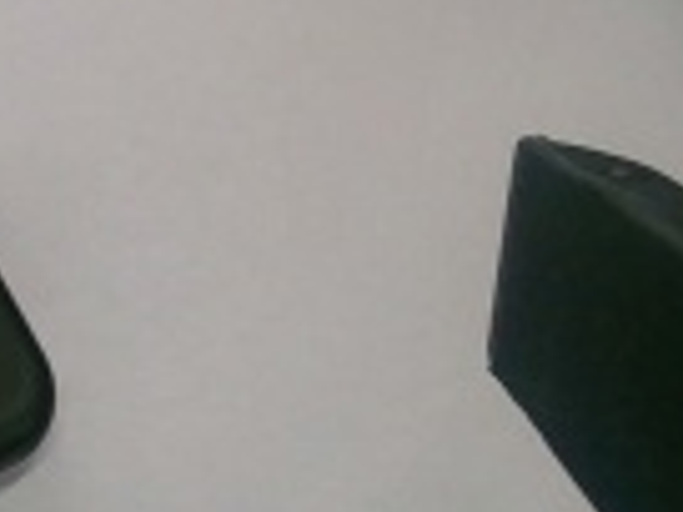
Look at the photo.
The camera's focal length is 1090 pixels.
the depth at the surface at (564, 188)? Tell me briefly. Approximately 10.4 centimetres.
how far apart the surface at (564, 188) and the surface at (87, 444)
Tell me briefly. approx 10.1 centimetres
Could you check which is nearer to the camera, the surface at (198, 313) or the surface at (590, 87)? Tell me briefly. Looks like the surface at (198, 313).
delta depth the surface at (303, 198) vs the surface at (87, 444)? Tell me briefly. It's 5.5 centimetres farther away.
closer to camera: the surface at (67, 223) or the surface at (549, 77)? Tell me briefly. The surface at (67, 223) is closer to the camera.
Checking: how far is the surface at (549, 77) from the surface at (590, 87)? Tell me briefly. They're about 1.3 centimetres apart.
